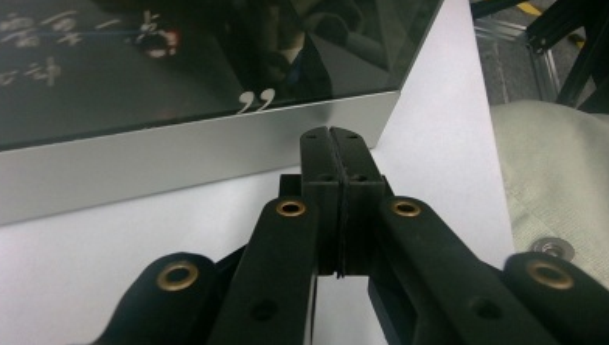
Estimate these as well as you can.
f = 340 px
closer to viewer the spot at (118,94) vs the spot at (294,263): spot at (294,263)
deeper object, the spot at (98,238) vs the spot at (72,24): spot at (98,238)
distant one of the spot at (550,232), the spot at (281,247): spot at (550,232)
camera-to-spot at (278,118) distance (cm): 13.2
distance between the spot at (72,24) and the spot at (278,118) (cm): 7.0
